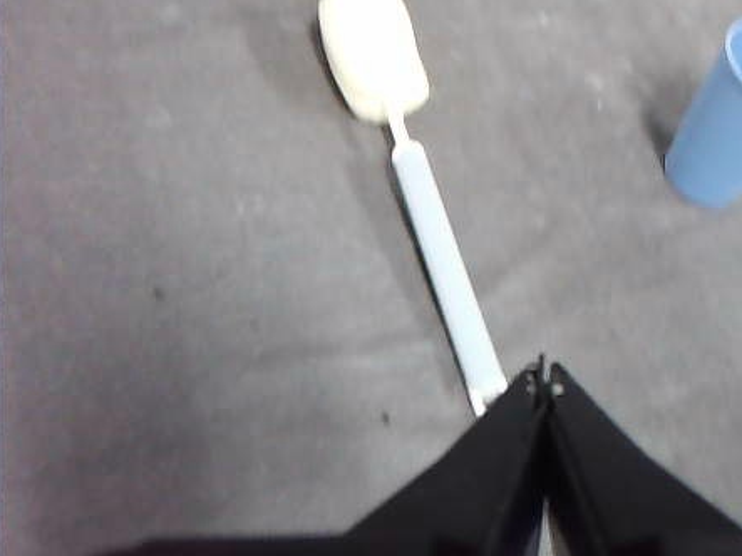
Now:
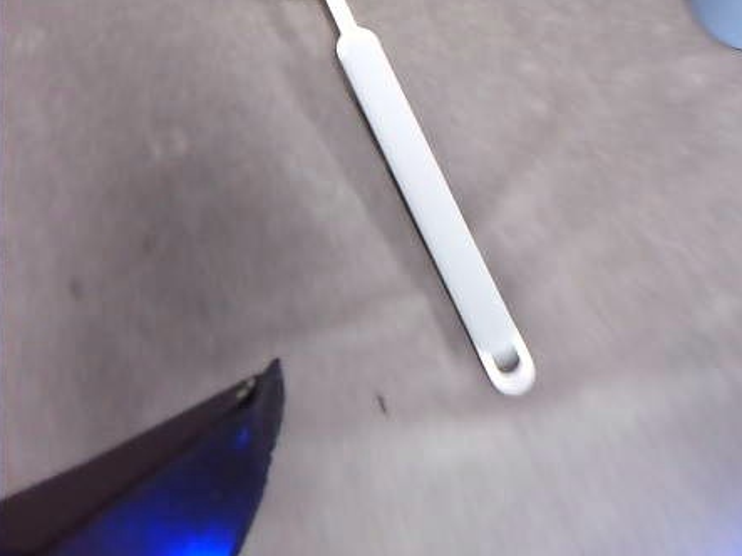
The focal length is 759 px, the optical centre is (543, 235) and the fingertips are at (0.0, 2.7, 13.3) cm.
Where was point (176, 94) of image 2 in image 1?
[262, 172]
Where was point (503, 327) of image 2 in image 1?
[493, 375]
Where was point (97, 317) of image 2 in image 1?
[172, 317]
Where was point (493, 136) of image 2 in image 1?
[501, 237]
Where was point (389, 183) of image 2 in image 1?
[414, 257]
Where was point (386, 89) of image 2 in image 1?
[425, 188]
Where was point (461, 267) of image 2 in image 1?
[465, 325]
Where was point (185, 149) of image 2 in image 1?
[261, 211]
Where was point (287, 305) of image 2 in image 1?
[320, 333]
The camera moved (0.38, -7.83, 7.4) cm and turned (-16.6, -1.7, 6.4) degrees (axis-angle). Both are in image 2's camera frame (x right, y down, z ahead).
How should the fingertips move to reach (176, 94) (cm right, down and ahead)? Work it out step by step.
In image 1: (262, 172)
Lens distortion: small
With the camera's turn undone = (262, 172) rotated by (16.6, 1.7, -6.4) degrees = (252, -26)
Disparity in y = -26 - 94 = -120 px
Pixels from centre = -26 - 235 = -261 px
Depth = (focal length * move down - pixels from centre * move ahead) / disparity = (759 * (-7.83) - (-261) * 7.4) / (-120) = (-5942.97 - (-1931.4)) / (-120) = -4011.57 / (-120) = 33.4 cm
Right of the camera ~ -16.0 cm
Down from the camera ~ -6.2 cm
From the fingertips = (right, down, depth) - fingertips = (-16.0, -6.2, 33.4) - (0.0, 2.7, 13.3) = (-16.0, -8.9, 20.1) cm
Would the fingertips close on that exact spot? no
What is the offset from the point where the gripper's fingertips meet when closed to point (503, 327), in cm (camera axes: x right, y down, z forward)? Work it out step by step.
In image 1: (493, 375)
Lens distortion: small
With the camera's turn undone = (493, 375) rotated by (16.6, 1.7, -6.4) degrees = (520, 157)
Disparity in y = 157 - 327 = -170 px
Pixels from centre = 157 - 235 = -78 px
Depth = (focal length * move down - pixels from centre * move ahead) / disparity = (759 * (-7.83) - (-78) * 7.4) / (-170) = (-5942.97 - (-577.2)) / (-170) = -5365.77 / (-170) = 31.6 cm
Right of the camera = (x - centre x) * depth / focal length = (503 - 543) * 31.6 / 759 = -1.7 cm
Down from the camera = (y - centre y) * depth / focal length = (327 - 235) * 31.6 / 759 = 3.8 cm
From the fingertips = (right, down, depth) - fingertips = (-1.7, 3.8, 31.6) - (0.0, 2.7, 13.3) = (-1.7, 1.1, 18.3) cm
Would the fingertips close on that exact spot? no
